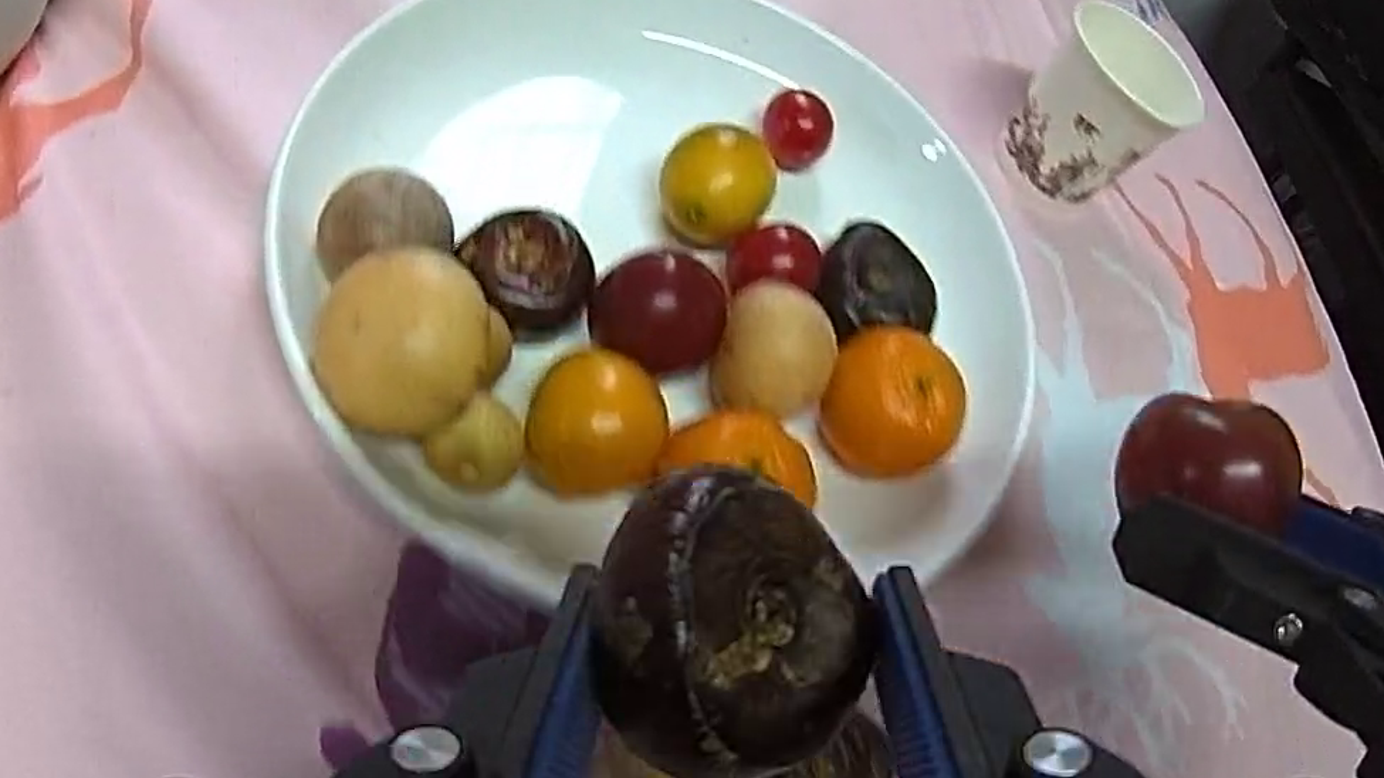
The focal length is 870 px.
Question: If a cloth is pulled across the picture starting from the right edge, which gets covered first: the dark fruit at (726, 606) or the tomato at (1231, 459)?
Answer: the tomato

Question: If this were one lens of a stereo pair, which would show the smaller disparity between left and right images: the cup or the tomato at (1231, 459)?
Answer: the cup

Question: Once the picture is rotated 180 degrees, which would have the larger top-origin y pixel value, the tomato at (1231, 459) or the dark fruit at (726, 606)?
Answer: the tomato

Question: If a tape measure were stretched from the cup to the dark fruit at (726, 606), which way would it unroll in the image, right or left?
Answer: left

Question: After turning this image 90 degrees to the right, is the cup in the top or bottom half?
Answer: bottom

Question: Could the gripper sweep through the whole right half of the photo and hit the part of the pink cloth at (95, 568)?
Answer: no

